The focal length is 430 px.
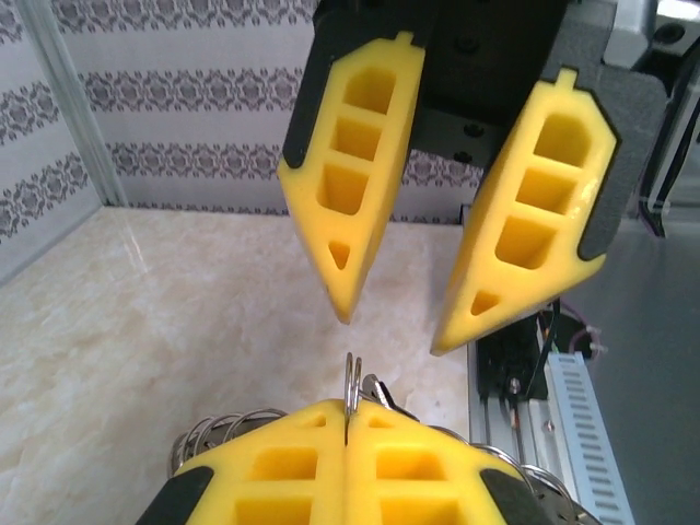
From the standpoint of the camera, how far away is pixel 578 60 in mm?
94

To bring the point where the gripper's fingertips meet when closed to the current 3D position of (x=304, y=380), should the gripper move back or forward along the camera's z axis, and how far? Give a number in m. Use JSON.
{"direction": "forward", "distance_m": 0.396}

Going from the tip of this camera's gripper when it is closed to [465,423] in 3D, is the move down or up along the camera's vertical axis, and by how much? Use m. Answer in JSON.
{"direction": "down", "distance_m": 0.125}

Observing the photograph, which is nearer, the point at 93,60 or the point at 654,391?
the point at 654,391

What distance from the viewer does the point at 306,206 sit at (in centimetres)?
10.1

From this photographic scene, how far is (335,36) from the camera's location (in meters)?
0.102

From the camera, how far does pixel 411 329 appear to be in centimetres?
54.2

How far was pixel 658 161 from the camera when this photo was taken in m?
0.644

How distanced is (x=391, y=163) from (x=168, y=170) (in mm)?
873

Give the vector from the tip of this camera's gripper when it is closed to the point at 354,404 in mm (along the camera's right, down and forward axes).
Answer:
(2, -7, -7)

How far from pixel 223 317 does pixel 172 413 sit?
152 millimetres

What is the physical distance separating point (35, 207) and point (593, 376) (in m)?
0.908

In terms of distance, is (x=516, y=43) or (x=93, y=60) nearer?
(x=516, y=43)

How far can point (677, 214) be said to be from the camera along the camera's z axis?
2.321 ft

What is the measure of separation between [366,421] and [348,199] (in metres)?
0.053

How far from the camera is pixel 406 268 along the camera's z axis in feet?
2.116

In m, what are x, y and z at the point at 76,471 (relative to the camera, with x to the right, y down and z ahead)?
(-0.261, 0.201, 0.416)

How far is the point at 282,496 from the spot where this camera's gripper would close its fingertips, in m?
0.036

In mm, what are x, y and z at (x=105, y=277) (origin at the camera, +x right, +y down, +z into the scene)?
(-373, 17, 673)

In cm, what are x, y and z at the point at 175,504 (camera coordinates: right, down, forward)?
(-2.2, 3.1, 5.6)

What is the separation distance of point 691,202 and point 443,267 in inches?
18.70

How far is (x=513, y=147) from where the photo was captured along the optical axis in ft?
0.311

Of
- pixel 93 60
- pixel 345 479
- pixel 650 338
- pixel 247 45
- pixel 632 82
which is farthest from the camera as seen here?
pixel 93 60

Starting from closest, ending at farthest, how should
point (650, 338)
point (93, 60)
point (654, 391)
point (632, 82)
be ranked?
point (632, 82)
point (654, 391)
point (650, 338)
point (93, 60)

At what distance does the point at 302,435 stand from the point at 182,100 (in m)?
0.825

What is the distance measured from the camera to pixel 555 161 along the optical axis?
0.093 meters
